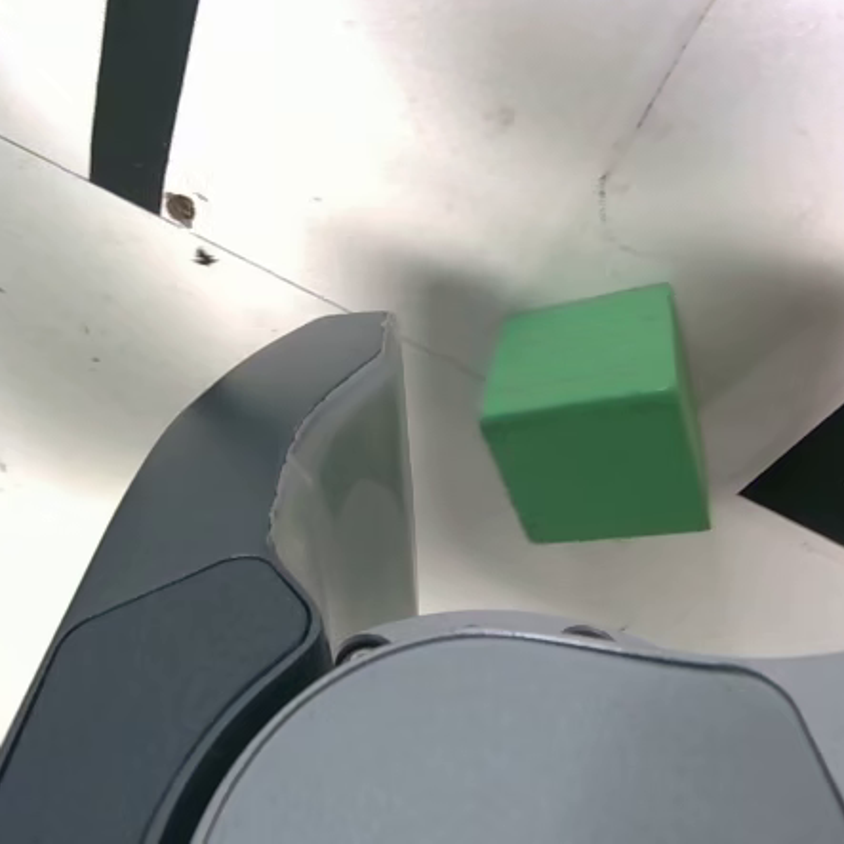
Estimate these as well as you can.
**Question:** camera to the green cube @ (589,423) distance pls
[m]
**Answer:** Roughly 0.146 m from the viewpoint.

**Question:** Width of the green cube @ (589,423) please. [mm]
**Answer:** Around 40 mm across.

